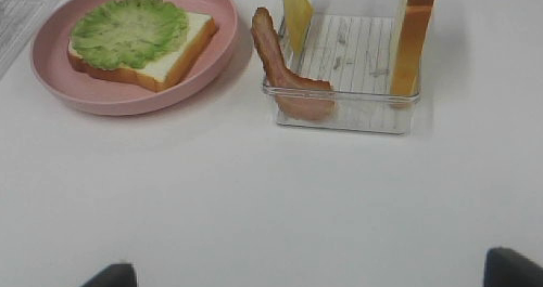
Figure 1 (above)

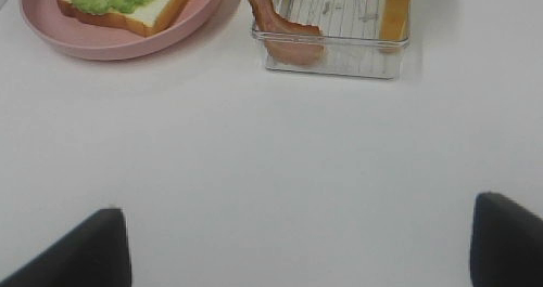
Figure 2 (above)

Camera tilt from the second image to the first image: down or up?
up
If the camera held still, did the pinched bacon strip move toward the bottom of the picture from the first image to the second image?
no
